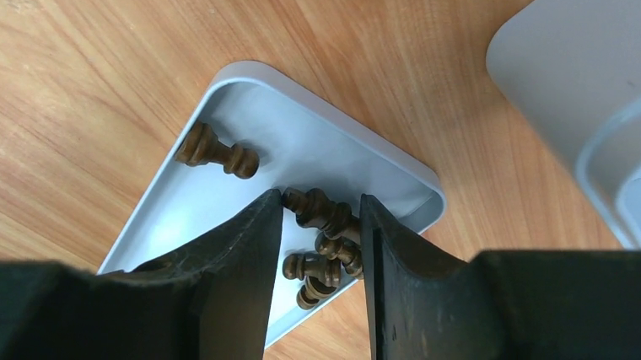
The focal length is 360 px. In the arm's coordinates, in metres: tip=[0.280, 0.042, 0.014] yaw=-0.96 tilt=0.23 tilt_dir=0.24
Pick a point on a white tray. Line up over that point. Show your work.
White tray: pixel (320, 153)
Going straight down, the gripper lands at: (319, 199)
Gap right in the image ~ 0.001 m
Gap up in the image ~ 0.024 m
Image right, in the arm's axes = (cos(yaw), sin(yaw)) = (cos(-0.96), sin(-0.96)) = (0.574, -0.819)
Image up, in the arm's axes = (-sin(yaw), cos(yaw)) = (0.819, 0.574)
Move = gap right * image right + gap up * image up = 0.001 * (0.574, -0.819) + 0.024 * (0.819, 0.574) = (0.020, 0.013) m
New position = tip + move = (0.280, 0.042) + (0.020, 0.013) = (0.300, 0.055) m
Length of the move = sqrt(0.020**2 + 0.013**2) = 0.024 m
Lined up to begin with (within 0.02 m)? 0.024 >= 0.02, so no
